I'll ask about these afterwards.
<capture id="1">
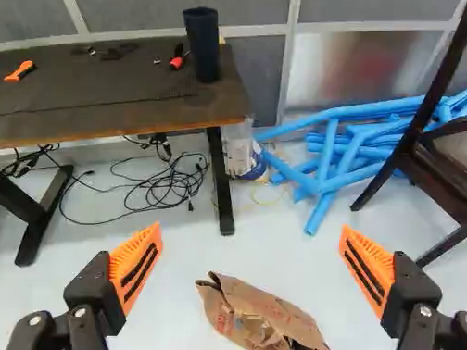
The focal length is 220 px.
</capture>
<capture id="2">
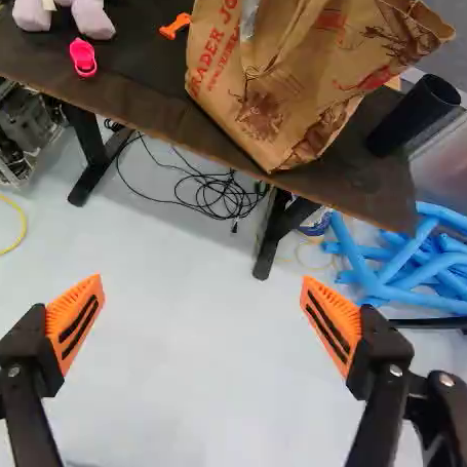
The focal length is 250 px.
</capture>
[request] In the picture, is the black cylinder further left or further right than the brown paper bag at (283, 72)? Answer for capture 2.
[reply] right
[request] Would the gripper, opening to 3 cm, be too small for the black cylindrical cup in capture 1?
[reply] Yes
